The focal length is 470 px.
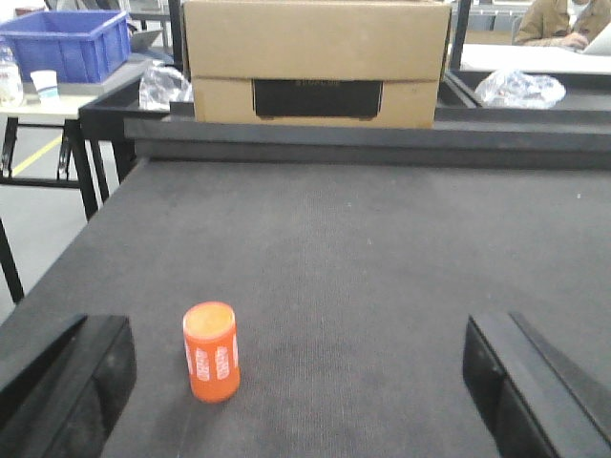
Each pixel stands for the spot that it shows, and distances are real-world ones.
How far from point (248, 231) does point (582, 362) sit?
44.2 cm

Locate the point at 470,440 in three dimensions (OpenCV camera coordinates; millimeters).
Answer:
(151, 198, 412)

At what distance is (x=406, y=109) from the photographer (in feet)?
3.023

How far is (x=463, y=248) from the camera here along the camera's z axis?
0.677 meters

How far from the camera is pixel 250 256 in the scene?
65.2cm

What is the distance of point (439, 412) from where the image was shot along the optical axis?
436 millimetres

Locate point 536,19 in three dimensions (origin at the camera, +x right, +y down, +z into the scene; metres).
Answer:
(1.287, -1.014, 2.555)

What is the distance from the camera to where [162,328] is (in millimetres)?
527

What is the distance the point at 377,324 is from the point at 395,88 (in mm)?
521

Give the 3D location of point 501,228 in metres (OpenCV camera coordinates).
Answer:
(0.316, 0.029, 0.730)

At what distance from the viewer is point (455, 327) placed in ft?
1.752

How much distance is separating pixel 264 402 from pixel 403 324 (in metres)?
0.184

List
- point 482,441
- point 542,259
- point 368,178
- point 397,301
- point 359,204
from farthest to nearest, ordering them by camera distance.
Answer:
point 368,178, point 359,204, point 542,259, point 397,301, point 482,441

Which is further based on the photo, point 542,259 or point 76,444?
point 542,259

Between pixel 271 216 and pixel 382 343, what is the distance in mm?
302

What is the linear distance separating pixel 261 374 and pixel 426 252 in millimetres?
309

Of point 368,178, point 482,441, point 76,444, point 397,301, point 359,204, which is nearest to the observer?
point 76,444

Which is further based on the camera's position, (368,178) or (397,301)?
(368,178)

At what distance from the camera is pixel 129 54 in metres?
1.842

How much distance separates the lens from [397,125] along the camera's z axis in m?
0.936

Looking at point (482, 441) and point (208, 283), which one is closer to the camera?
point (482, 441)

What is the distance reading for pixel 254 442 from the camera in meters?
0.405

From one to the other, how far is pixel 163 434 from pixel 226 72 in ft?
2.106
